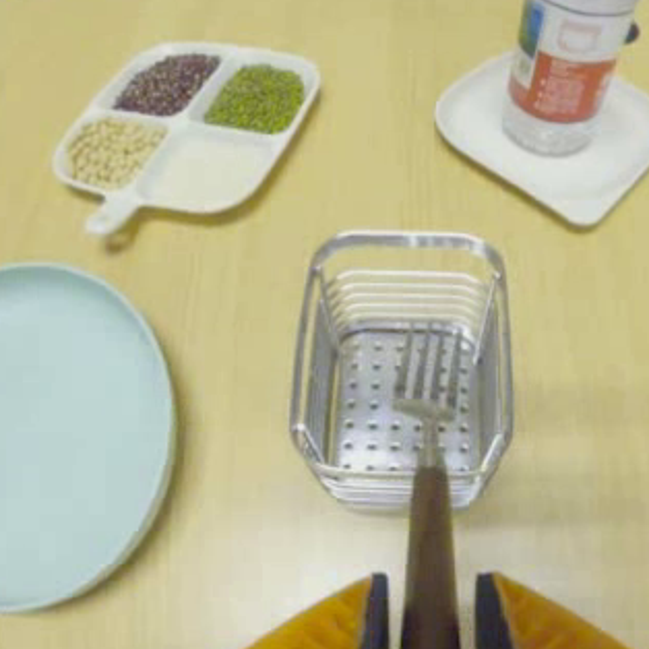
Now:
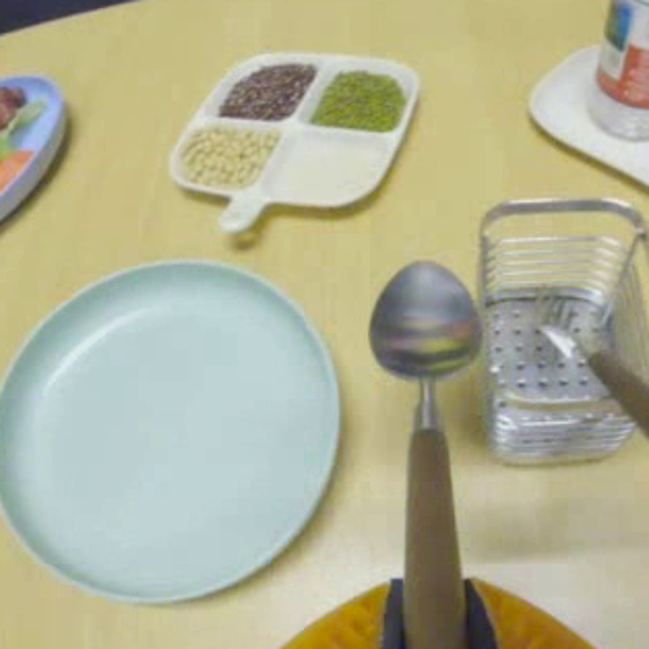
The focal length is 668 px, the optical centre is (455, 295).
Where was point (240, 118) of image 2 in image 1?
[133, 111]
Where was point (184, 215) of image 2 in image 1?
[63, 212]
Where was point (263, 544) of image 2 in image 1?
[91, 569]
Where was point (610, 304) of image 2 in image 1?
[478, 343]
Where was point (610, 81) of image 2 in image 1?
[521, 90]
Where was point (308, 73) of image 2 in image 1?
[211, 65]
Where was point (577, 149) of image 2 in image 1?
[479, 163]
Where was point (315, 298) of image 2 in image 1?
[175, 310]
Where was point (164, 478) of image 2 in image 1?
[8, 489]
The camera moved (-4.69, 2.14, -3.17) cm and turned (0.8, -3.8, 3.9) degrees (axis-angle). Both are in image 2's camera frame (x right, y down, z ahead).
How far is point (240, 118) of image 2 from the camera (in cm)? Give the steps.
In image 1: (133, 111)
Lens distortion: too large to triangulate
Depth by eye ~ 45.1 cm
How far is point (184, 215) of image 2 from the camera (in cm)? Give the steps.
In image 1: (63, 212)
Lens distortion: too large to triangulate
Depth by eye ~ 41.8 cm
